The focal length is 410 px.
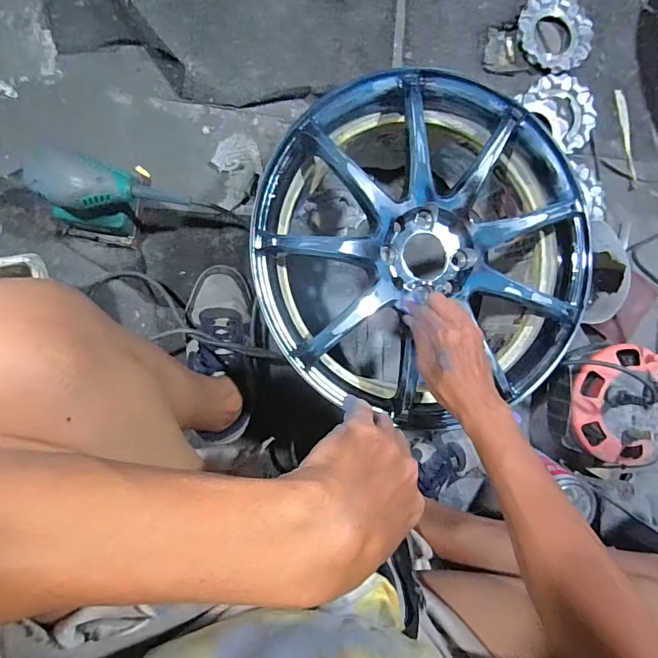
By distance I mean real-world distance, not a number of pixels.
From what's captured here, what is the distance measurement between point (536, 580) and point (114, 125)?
2.576ft

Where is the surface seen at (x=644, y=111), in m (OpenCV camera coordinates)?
(0.579, -0.399, 0.728)

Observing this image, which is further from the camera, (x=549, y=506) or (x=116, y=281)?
(x=116, y=281)

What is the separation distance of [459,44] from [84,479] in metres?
0.81

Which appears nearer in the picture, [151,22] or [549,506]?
[549,506]

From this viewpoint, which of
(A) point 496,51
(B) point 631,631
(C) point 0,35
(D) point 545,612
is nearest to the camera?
(B) point 631,631

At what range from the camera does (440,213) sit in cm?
52.7

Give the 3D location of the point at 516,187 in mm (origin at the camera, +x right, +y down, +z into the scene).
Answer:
(267, -200, 571)

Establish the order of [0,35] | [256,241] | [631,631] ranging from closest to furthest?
[631,631]
[256,241]
[0,35]

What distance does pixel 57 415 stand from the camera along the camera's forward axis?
0.21m

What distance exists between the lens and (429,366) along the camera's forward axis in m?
0.45

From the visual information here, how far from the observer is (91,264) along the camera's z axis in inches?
25.54

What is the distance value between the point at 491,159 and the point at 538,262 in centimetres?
16.8

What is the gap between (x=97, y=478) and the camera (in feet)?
0.60

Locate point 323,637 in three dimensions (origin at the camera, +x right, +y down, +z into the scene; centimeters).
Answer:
(-0.3, 20.0, 26.5)

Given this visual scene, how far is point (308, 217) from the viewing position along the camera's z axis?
667 mm

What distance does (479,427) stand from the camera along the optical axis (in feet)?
1.33

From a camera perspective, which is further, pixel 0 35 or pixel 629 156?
pixel 629 156

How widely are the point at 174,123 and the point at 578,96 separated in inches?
26.96

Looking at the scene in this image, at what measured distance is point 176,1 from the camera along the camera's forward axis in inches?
25.34

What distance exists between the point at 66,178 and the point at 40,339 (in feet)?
1.35

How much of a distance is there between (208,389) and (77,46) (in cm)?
56.1

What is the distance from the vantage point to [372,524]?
0.20 metres
